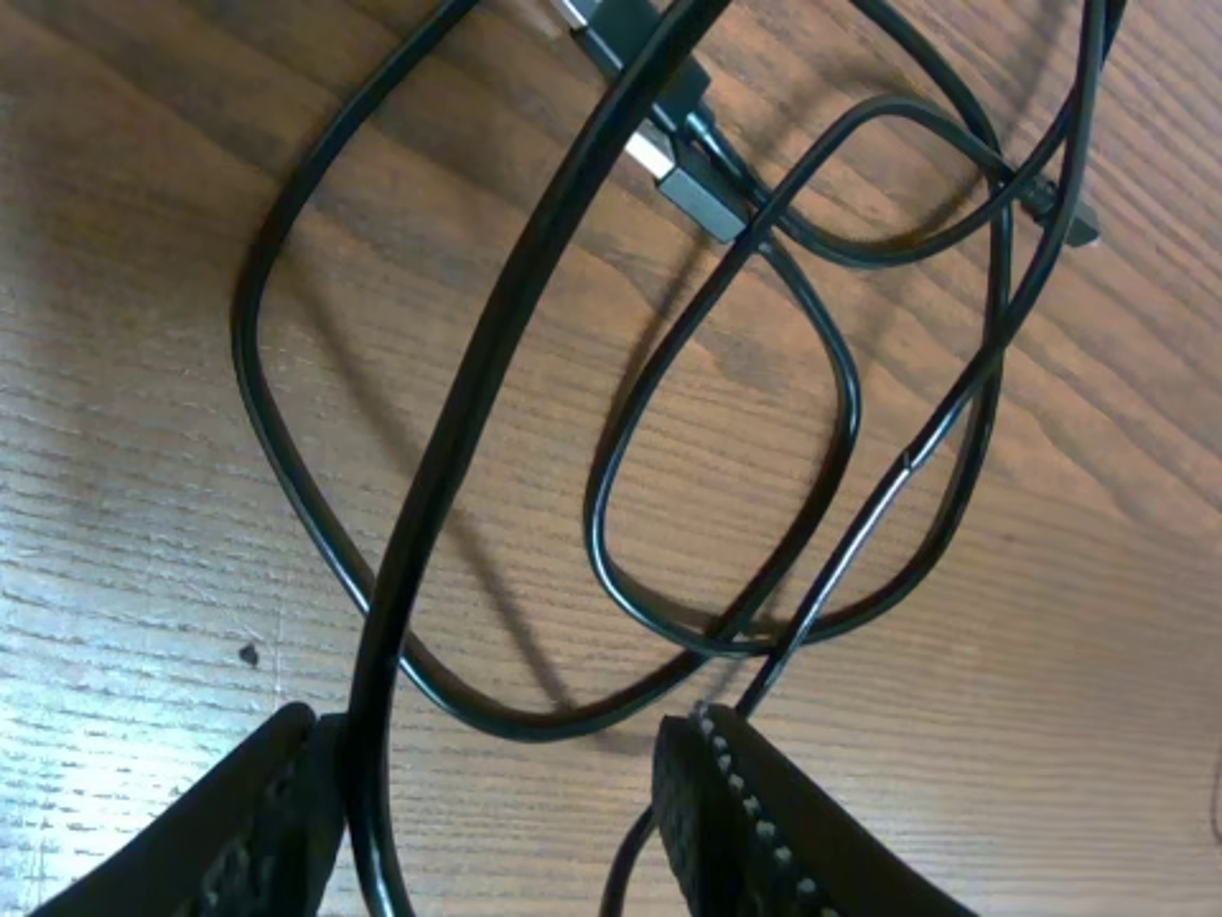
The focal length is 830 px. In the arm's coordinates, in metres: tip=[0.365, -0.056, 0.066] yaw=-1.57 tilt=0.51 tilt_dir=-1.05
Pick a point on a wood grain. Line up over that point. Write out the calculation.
Wood grain: pixel (3, 551)
Where the gripper would land: (338, 560)
Gap right in the picture: about -0.056 m
Gap up in the picture: about 0.008 m
Picture right, in the arm's axes = (cos(yaw), sin(yaw)) = (cos(-1.57), sin(-1.57)) = (0.001, -1.000)
Picture up, in the arm's axes = (-sin(yaw), cos(yaw)) = (1.000, 0.001)
Move = gap right * picture right + gap up * picture up = -0.056 * (0.001, -1.000) + 0.008 * (1.000, 0.001) = (0.008, 0.056) m
Target = tip + move = (0.365, -0.056) + (0.008, 0.056) = (0.373, 0.000) m
Length of the move = sqrt(0.008^2 + 0.056^2) = 0.057 m
Lined up before moving (within 0.02 m)? 0.057 >= 0.02, so no
